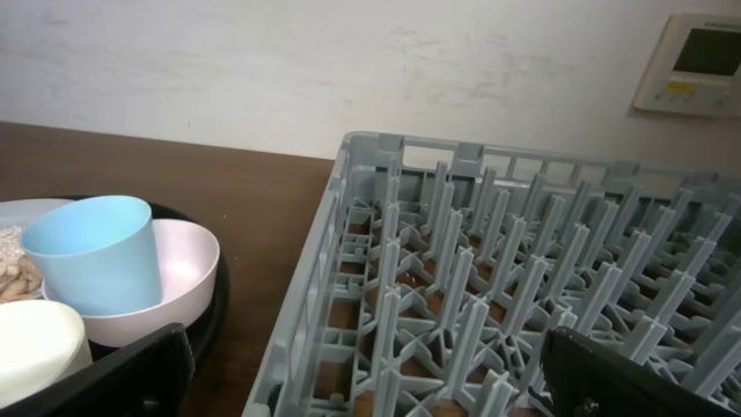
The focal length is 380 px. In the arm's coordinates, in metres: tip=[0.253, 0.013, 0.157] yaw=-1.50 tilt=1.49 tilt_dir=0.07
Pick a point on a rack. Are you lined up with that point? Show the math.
Rack: at (486, 278)
Where the gripper would land if lowered straight down: below the picture
Offset right in the picture ~ 0.132 m
Offset up in the picture ~ 0.229 m
Picture right, in the arm's axes = (cos(yaw), sin(yaw)) = (cos(-1.50), sin(-1.50)) = (0.071, -0.997)
Picture up, in the arm's axes = (-sin(yaw), cos(yaw)) = (0.997, 0.071)
Move = offset right * picture right + offset up * picture up = 0.132 * (0.071, -0.997) + 0.229 * (0.997, 0.071) = (0.238, -0.115) m
New position = tip + move = (0.253, 0.013) + (0.238, -0.115) = (0.491, -0.102) m
Distance to move = sqrt(0.238**2 + (-0.115)**2) = 0.264 m
Lined up (within 0.02 m)? 0.264 >= 0.02, so no
